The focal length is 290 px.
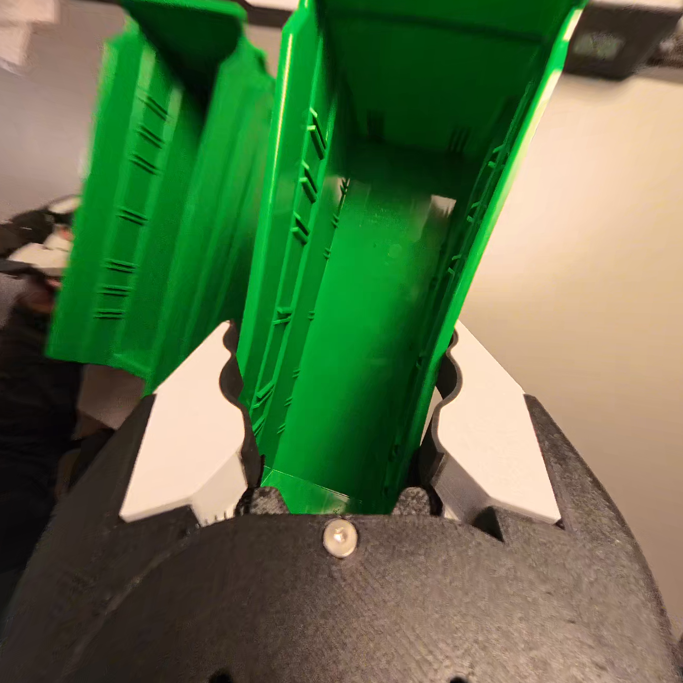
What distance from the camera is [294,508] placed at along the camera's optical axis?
0.21 meters

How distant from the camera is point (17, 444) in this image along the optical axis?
0.43 meters

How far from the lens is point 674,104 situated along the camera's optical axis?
0.25 metres

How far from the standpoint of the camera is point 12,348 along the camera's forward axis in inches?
14.82

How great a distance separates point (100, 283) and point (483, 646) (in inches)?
13.05

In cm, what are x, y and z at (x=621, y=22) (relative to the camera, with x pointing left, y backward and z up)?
(-21.7, -22.2, 24.7)

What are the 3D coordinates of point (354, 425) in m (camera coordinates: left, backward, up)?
(-0.010, -0.215, -0.063)

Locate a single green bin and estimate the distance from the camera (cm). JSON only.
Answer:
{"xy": [369, 295], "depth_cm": 20.4}

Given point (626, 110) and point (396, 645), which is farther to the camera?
point (626, 110)

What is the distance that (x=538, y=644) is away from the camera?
0.132ft

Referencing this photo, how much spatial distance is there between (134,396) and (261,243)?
1.373 ft

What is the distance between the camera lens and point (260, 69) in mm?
215

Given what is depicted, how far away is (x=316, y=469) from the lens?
222 millimetres

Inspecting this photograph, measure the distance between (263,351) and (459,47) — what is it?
0.16 m

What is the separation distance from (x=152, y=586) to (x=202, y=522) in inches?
0.71

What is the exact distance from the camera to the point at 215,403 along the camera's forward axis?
82 mm

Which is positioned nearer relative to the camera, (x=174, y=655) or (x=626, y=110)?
(x=174, y=655)

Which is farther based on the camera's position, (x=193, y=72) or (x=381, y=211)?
(x=193, y=72)
